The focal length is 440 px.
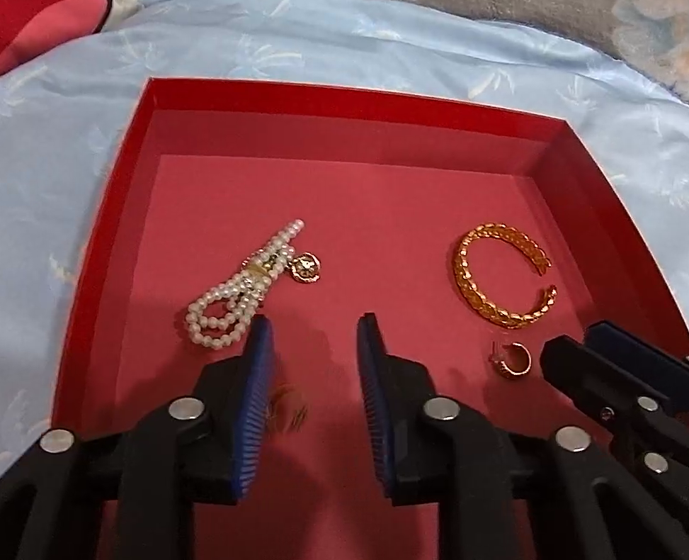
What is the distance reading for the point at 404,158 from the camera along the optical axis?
241 millimetres

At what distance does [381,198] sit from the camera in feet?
0.75

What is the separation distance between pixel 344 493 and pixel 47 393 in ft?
0.38

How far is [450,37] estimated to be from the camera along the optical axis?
0.31 m

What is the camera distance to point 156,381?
5.95 inches

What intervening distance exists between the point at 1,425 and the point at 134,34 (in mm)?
255

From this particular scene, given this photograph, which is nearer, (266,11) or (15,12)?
(15,12)

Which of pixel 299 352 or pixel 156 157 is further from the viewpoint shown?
pixel 156 157

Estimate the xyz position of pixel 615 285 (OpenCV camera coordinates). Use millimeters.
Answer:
(145, 8, 202)

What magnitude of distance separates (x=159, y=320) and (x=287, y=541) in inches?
3.89

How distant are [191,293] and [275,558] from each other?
0.11 m

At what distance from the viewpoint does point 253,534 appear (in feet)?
0.43

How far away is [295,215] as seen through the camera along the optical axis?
8.27 inches

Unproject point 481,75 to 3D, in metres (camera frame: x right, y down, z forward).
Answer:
(0.105, -0.148, 0.288)

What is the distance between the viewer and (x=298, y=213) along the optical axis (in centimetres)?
21.1

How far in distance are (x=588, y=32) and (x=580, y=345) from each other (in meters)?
0.36

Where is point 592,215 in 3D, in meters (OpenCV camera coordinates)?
(0.141, -0.031, 0.218)

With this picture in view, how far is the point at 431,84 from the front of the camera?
28.1 cm

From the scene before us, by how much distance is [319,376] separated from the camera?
0.17m

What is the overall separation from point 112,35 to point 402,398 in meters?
0.30

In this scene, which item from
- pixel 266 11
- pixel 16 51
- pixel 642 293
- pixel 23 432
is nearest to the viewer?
pixel 23 432

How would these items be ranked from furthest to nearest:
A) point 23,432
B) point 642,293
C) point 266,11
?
point 266,11
point 642,293
point 23,432

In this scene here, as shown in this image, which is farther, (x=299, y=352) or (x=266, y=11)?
(x=266, y=11)
